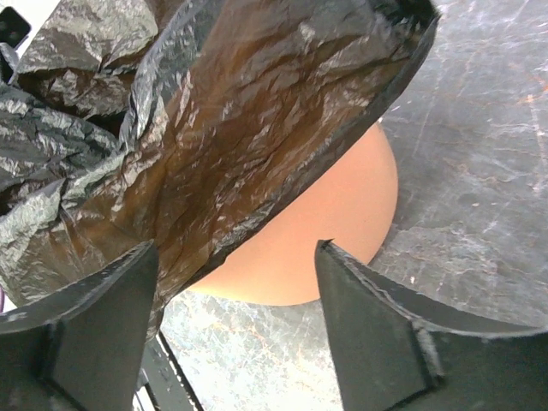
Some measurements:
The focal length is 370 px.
Depth reading at the surface at column 435, row 25?
149 millimeters.
Depth to the bag near column 179, row 145, please.
131 millimeters.
Is the surface at column 132, row 276 nearer to the camera than the surface at column 12, row 266, or the other way round?
The surface at column 132, row 276.
What's the depth of the surface at column 79, row 41 in this frame?
260 millimeters.
Give the depth of the surface at column 20, row 285 relative to the camera.
156 millimeters.
Give me the range from the camera to the surface at column 16, row 137.
231 millimeters.
